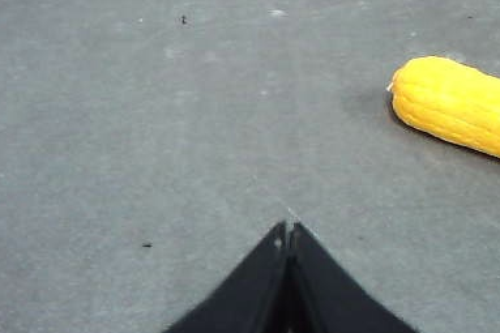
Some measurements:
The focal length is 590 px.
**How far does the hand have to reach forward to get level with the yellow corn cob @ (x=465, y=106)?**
0.189 m.

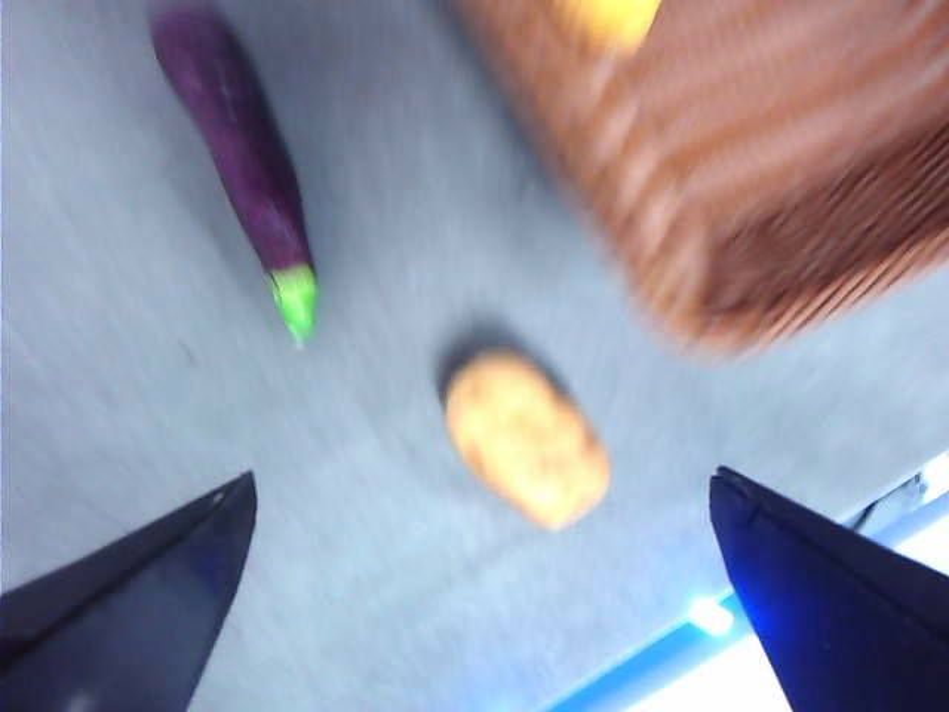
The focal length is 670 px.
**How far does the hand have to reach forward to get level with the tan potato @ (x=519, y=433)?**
0.159 m.

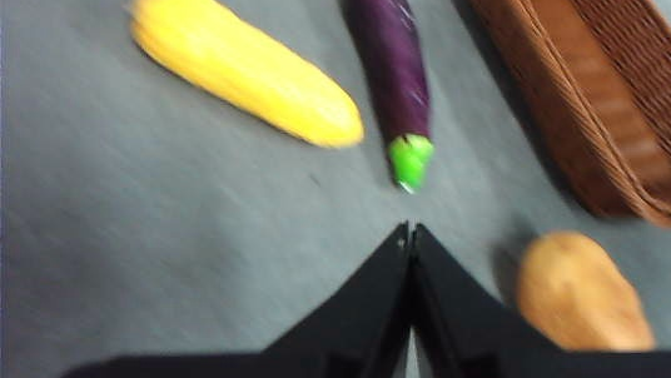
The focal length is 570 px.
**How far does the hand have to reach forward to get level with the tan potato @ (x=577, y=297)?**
0.136 m.

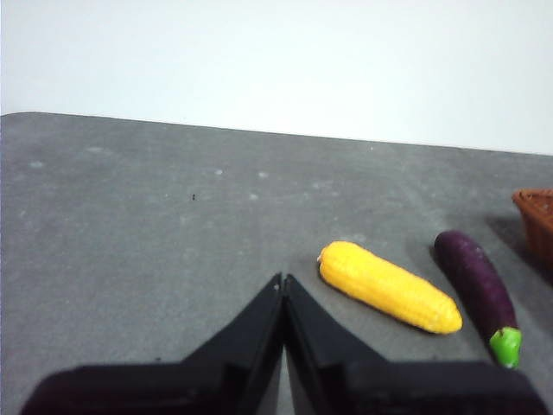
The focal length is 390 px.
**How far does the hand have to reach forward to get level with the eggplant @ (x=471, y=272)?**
0.216 m.

